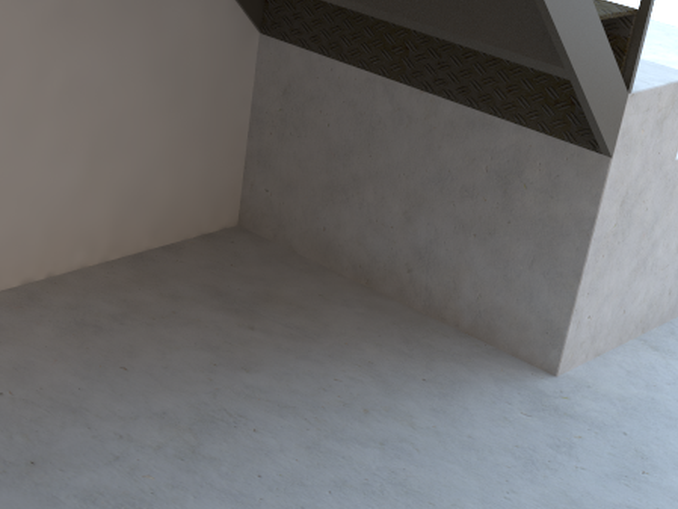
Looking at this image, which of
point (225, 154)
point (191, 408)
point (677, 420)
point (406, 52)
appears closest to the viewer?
point (191, 408)

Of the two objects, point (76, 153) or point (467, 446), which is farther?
point (76, 153)

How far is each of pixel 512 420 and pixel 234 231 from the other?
1198mm

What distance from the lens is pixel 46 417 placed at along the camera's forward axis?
2.86 metres

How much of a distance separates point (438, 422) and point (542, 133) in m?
0.75

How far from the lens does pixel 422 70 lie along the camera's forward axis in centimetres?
347

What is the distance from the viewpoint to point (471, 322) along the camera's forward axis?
354 cm

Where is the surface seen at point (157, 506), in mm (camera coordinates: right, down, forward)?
(-360, 501, 2606)

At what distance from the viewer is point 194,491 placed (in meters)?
2.67

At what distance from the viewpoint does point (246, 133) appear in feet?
12.9

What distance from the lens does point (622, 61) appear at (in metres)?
3.10

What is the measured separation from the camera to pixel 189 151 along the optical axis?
3.77 meters

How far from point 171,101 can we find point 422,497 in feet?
4.63

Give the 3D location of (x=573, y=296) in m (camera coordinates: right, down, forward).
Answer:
(0.57, 0.11, 3.32)

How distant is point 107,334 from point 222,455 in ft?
1.95

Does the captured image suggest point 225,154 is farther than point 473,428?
Yes

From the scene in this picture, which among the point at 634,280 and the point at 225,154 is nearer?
the point at 634,280

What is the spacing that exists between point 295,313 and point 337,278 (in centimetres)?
29

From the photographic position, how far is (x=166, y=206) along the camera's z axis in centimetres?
378

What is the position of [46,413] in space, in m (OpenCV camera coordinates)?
(-0.64, 0.35, 2.88)

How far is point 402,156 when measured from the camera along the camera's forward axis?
11.7 ft

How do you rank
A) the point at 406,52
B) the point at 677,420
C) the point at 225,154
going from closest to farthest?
the point at 677,420, the point at 406,52, the point at 225,154

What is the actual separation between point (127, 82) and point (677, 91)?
4.50 ft
